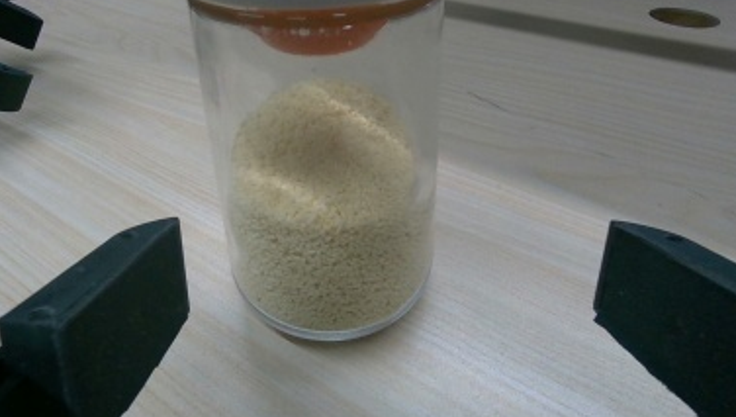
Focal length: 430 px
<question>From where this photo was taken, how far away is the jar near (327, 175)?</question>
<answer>~132 millimeters</answer>
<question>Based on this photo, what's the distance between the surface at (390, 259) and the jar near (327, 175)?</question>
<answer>~43 millimeters</answer>
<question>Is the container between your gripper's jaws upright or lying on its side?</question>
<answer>Upright</answer>
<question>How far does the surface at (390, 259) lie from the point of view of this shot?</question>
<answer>~157 millimeters</answer>
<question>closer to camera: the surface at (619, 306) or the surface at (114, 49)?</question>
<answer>the surface at (619, 306)</answer>
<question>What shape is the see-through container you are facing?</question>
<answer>A cylinder</answer>
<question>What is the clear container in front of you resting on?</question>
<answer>It is standing on a light wood-grain surface.</answer>
